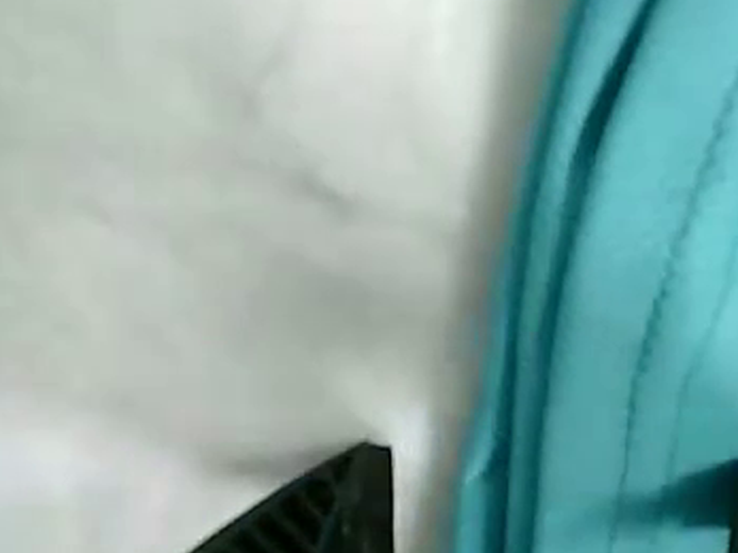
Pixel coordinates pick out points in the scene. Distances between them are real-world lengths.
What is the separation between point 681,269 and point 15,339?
0.08m

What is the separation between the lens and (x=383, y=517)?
129mm

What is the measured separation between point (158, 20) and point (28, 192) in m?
0.03

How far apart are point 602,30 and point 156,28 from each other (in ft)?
0.16

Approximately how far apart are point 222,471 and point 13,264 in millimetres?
38

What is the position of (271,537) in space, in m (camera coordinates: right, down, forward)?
(-0.011, 0.031, 0.112)

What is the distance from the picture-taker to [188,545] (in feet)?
0.45

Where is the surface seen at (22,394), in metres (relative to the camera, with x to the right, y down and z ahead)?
(-0.044, 0.015, 0.125)

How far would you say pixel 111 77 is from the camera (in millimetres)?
110

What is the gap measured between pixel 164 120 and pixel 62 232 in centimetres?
1.9

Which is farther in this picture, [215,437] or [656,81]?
[215,437]

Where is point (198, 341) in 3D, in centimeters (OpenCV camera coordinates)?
(-2.2, 0.8, 12.4)

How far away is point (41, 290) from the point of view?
4.74 inches

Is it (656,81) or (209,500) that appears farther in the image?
(209,500)

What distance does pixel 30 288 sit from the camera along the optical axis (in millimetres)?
120

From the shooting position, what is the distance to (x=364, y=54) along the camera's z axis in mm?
109

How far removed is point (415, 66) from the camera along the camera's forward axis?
11.0 centimetres

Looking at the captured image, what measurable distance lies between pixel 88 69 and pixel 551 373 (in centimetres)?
6.3

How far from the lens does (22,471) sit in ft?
0.42

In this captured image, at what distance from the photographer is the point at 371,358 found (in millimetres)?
126
